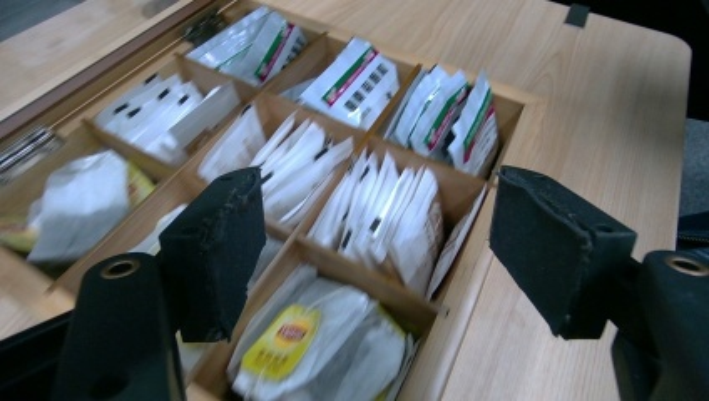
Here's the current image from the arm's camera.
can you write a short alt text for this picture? a black two-fingered gripper hovers over a divided wooden box filled with tea bags and sachets on a light wood surface.
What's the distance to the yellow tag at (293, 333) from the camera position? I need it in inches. 5.7
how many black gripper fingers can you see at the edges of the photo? there are two, one on the left and one on the right.
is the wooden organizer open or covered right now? it's open, so you can see right into its compartments.
